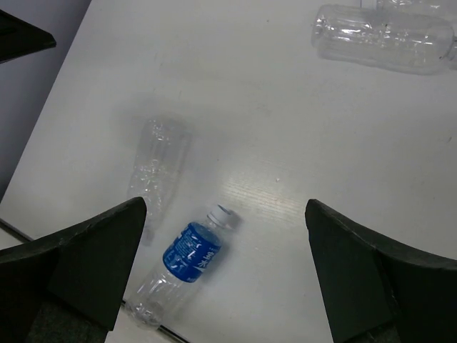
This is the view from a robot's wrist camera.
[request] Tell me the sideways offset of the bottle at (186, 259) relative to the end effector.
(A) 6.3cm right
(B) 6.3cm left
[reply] (B)
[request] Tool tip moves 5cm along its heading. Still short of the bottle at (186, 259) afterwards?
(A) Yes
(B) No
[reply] (A)
